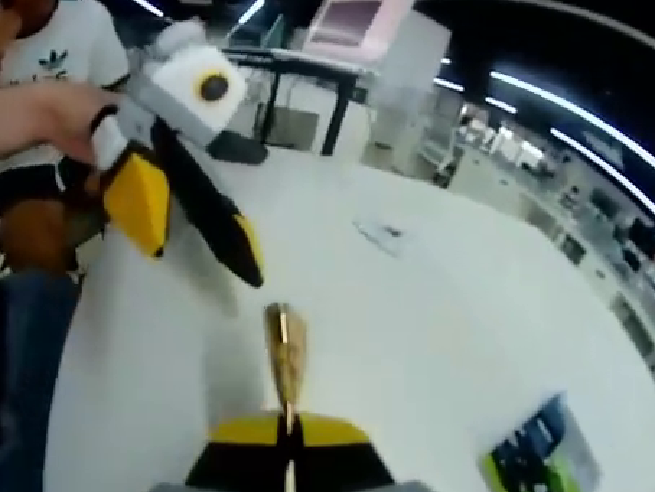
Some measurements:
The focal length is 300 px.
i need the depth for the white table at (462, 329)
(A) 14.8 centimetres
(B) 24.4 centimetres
B
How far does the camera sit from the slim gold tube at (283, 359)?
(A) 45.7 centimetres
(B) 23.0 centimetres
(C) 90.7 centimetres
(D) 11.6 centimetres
D
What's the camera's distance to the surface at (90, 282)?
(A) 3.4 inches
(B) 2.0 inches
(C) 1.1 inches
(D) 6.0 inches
D
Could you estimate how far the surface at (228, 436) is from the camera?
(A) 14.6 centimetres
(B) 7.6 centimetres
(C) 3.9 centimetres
B
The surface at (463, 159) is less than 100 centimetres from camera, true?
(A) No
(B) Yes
A
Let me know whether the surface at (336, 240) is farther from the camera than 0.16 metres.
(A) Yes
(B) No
A
